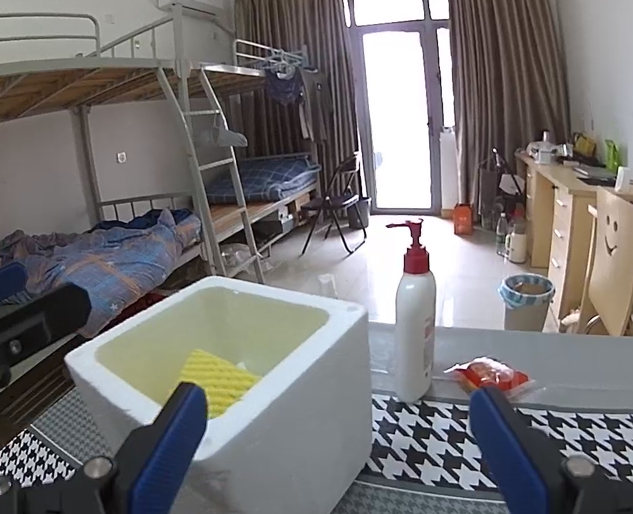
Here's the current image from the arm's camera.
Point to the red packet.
[489, 375]
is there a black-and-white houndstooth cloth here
Yes
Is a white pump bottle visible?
Yes
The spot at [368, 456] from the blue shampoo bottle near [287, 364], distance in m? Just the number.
Not found
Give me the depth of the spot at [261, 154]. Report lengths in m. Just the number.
4.19
